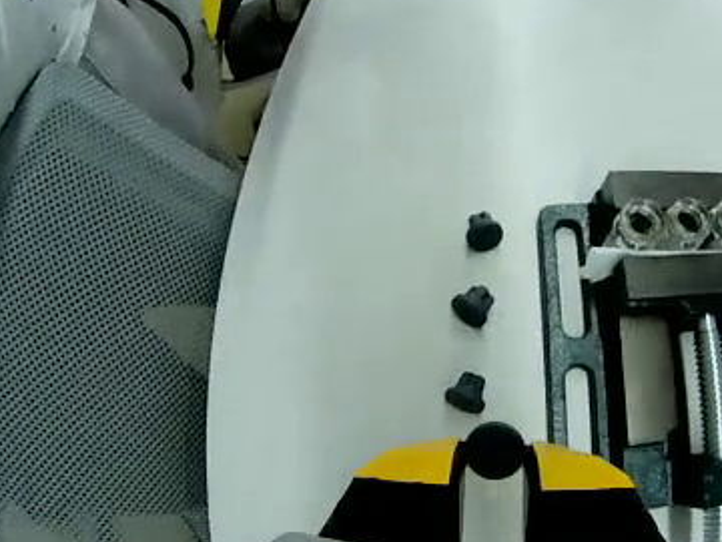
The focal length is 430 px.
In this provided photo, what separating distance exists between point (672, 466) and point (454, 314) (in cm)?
12.5

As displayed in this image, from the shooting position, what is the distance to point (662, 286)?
13.7 centimetres

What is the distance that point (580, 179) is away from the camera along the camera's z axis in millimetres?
206

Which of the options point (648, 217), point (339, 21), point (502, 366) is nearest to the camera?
point (648, 217)

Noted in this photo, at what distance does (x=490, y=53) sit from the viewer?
254 mm

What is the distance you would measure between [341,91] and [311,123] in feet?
0.103

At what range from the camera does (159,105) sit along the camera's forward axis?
276 mm

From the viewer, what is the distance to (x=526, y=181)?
215 millimetres

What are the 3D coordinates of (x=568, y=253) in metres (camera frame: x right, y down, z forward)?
(0.103, -0.008, 0.194)

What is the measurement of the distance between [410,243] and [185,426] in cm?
18.0

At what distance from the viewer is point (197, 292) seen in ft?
0.866

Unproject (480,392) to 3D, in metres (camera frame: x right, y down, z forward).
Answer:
(0.051, 0.055, 0.180)

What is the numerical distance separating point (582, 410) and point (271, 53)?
1003 millimetres

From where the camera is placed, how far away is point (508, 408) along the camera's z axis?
181mm

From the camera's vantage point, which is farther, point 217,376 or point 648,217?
point 217,376

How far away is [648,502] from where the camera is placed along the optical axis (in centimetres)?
12.9

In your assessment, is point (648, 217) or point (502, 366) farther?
point (502, 366)

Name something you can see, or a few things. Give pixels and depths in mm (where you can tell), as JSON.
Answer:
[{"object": "vise", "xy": [706, 350], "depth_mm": 130}, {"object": "open vial mouths", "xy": [692, 217], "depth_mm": 134}, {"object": "rubber stopper", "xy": [492, 448], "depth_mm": 107}, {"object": "mesh chair", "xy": [67, 332]}]
